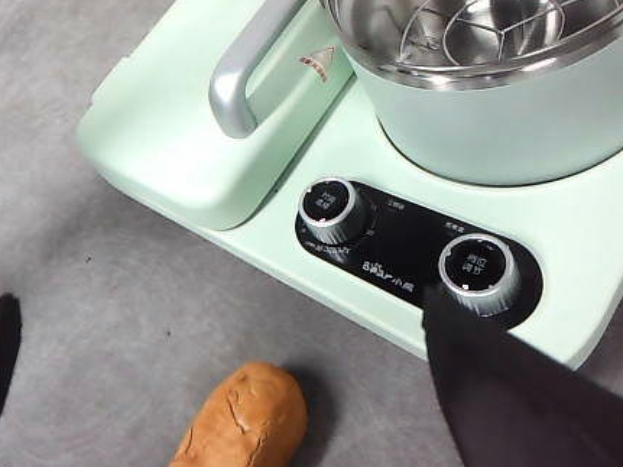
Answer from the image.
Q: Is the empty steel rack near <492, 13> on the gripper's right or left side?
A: right
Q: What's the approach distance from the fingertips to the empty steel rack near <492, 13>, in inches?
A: about 9.2 in
